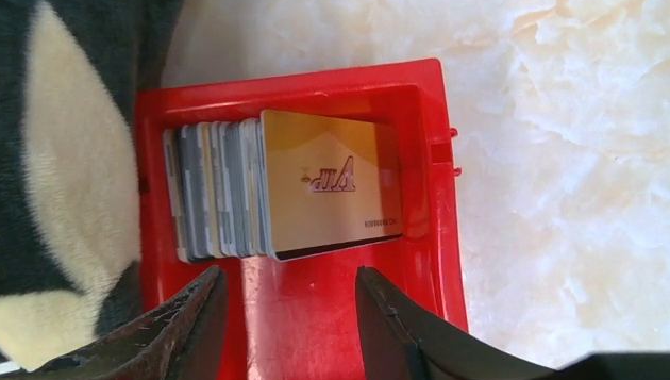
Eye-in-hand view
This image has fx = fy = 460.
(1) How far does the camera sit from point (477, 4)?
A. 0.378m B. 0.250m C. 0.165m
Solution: B
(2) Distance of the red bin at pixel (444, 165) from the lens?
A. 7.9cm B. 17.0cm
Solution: B
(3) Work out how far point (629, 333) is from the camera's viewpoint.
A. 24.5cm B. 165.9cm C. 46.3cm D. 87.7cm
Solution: A
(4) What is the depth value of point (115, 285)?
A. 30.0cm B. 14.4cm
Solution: B
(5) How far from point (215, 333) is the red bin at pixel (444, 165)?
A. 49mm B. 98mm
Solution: B
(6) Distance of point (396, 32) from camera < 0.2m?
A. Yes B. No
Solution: B
